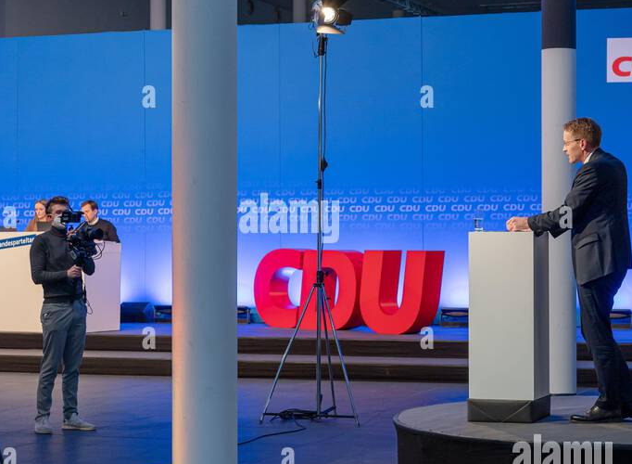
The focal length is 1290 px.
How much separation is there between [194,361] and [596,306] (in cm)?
245

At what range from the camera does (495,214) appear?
1560 centimetres

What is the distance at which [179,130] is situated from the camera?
5758 mm

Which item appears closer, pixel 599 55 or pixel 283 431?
pixel 283 431

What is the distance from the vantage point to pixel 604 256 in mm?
6986

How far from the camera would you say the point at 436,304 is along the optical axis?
14.6 m

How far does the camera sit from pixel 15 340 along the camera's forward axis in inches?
573

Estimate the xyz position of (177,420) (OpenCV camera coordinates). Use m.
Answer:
(-0.62, 0.84, 5.74)

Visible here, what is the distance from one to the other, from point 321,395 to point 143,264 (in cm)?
686

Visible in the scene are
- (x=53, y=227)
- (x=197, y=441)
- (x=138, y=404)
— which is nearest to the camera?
(x=197, y=441)

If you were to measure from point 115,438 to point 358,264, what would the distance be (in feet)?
21.1

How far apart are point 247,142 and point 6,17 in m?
7.48

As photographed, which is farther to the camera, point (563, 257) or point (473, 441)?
point (563, 257)

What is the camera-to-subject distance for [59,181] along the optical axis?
17265mm

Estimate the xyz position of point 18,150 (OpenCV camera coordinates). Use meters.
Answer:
(-4.04, -1.10, 17.48)

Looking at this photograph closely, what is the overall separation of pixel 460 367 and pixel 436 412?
17.0ft

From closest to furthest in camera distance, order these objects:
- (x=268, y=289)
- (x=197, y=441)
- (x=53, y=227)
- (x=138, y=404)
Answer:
(x=197, y=441)
(x=53, y=227)
(x=138, y=404)
(x=268, y=289)

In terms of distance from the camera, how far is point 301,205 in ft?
53.5

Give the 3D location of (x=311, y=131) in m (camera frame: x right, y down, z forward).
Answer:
(-0.05, -1.26, 16.33)

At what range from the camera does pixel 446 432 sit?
22.1ft

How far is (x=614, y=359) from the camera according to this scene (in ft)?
23.1

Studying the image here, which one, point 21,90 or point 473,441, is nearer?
point 473,441

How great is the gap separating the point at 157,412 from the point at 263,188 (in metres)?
6.31
